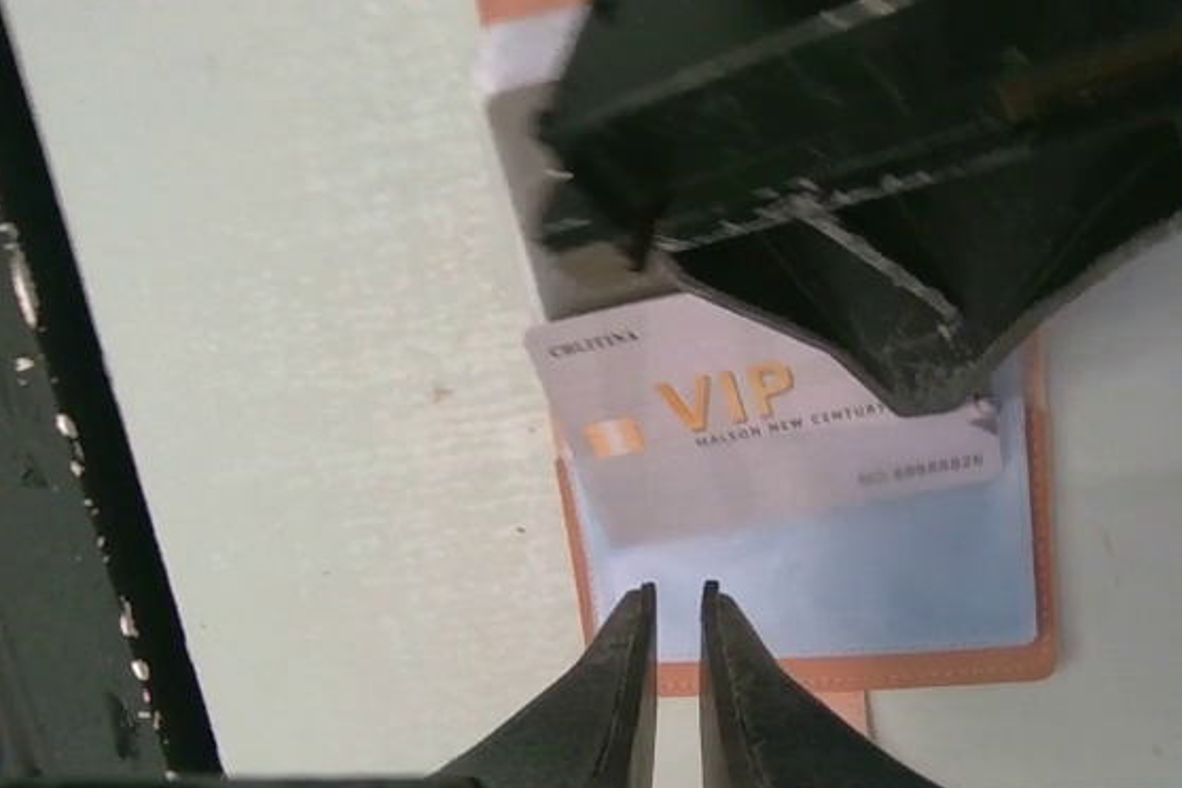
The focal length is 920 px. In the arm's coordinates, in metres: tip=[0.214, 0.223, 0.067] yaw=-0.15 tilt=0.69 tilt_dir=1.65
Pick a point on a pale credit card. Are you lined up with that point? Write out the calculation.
Pale credit card: pixel (725, 433)
Spot straight below the gripper: (722, 527)
Gap right in the image ≈ 0.001 m
Gap up in the image ≈ 0.022 m
Image right, in the arm's axes = (cos(yaw), sin(yaw)) = (cos(-0.15), sin(-0.15)) = (0.989, -0.149)
Image up, in the arm's axes = (-sin(yaw), cos(yaw)) = (0.149, 0.989)
Move = gap right · image right + gap up · image up = 0.001 · (0.989, -0.149) + 0.022 · (0.149, 0.989) = (0.004, 0.022) m
Target = tip + move = (0.214, 0.223) + (0.004, 0.022) = (0.218, 0.245) m
Distance to move = √(0.004² + 0.022²) = 0.022 m
Lined up (within 0.02 m)? 0.022 ≥ 0.02, so no
